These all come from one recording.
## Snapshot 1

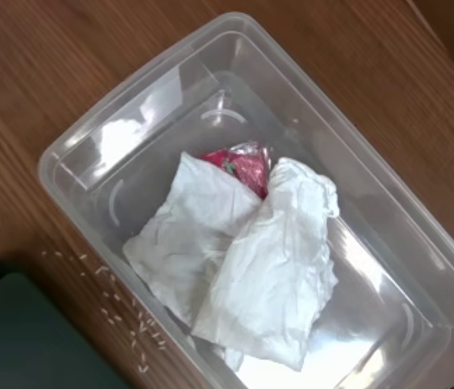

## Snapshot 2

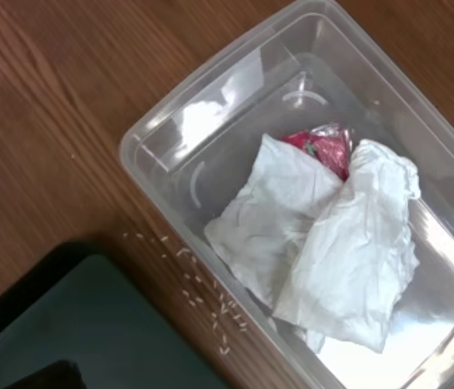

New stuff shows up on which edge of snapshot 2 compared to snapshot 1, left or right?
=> left
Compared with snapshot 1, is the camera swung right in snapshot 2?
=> no
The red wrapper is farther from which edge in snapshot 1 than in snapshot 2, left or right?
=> right
